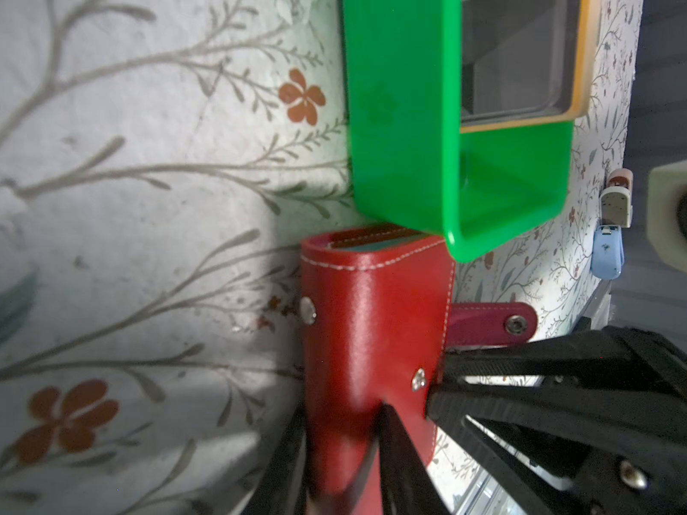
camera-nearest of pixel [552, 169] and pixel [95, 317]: pixel [95, 317]
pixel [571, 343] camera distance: 5 inches
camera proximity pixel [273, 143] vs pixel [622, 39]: pixel [273, 143]
